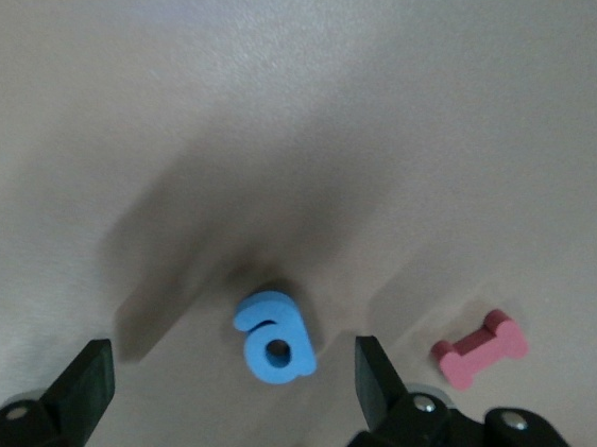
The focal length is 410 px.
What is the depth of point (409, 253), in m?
0.152
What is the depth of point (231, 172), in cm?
14.4
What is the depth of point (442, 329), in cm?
15.9
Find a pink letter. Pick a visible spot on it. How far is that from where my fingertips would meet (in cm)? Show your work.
Where the fingertips would meet: pixel (235, 343), depth ≈ 16.4 cm
Pink letter: pixel (479, 347), depth ≈ 15.4 cm
Forward = object depth - fingertip depth = 15.4 - 16.4 = -1.0 cm
Right of the fingertips ≈ 9.3 cm
Down from the fingertips ≈ -0.2 cm
Distance = √(forward² + right² + down²) = √((-1.0)² + 9.3² + (-0.2)²) = 9.4 cm
